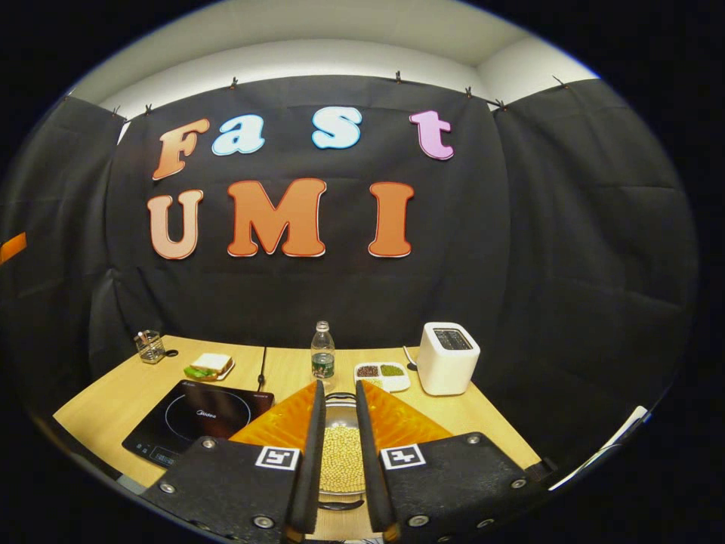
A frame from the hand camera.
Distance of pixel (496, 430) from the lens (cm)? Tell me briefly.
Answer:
35.2 centimeters.
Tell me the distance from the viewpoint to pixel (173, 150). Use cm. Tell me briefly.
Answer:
Roughly 66.7 centimeters.
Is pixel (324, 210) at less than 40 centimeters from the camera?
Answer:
No.
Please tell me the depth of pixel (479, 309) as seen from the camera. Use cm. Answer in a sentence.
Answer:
I'd say 92.5 centimeters.
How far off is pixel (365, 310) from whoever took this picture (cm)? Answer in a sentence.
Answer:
It's 87.7 centimeters away.
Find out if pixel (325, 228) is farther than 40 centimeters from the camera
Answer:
Yes.
